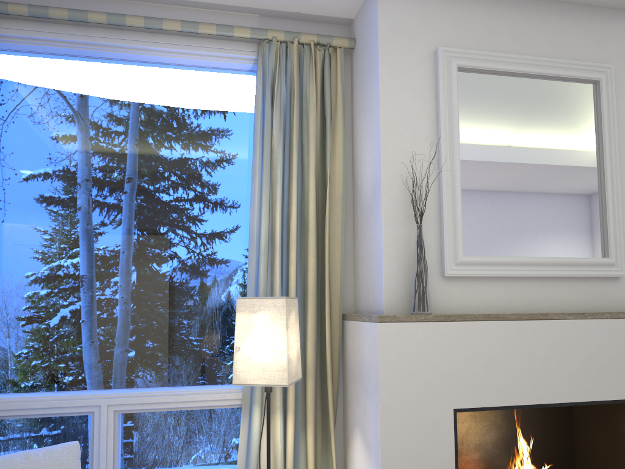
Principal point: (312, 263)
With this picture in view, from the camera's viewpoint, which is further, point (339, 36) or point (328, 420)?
point (339, 36)

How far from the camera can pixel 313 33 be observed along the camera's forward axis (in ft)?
8.32

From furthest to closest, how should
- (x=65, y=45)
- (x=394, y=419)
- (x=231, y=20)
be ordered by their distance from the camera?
(x=231, y=20) > (x=65, y=45) > (x=394, y=419)

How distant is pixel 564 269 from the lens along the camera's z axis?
88.8 inches

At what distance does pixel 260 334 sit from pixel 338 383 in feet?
1.95

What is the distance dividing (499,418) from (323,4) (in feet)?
6.76

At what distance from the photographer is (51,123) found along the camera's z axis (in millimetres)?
2322

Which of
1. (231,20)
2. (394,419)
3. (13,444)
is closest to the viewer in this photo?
(394,419)

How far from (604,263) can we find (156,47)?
2138 millimetres

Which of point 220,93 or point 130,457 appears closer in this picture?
point 130,457

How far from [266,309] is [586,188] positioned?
148cm

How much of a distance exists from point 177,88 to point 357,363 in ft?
4.80

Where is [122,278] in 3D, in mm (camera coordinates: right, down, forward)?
(-819, 66, 2337)

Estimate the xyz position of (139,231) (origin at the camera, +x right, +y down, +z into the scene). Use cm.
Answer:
(-76, -14, 237)

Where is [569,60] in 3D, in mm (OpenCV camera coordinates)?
(1112, -878, 2343)

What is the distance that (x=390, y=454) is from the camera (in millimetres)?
1953

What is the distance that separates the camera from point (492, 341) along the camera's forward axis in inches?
81.8

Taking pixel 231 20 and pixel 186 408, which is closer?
pixel 186 408

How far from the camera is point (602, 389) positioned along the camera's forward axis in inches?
85.3

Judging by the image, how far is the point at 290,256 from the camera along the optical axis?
233cm

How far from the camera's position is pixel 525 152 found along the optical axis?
7.48ft

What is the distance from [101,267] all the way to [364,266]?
113 cm

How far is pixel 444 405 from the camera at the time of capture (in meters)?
2.01
